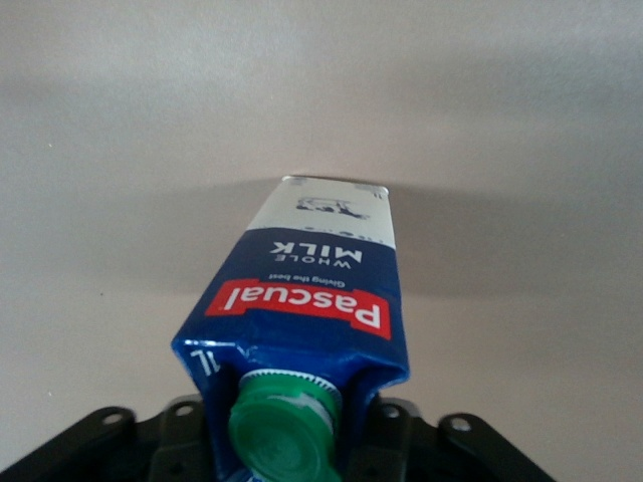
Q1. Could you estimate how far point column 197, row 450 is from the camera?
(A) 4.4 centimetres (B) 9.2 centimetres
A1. B

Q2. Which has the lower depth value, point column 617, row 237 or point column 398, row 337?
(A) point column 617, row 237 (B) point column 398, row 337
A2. B

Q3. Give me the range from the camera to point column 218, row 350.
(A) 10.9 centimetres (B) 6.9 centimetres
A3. A

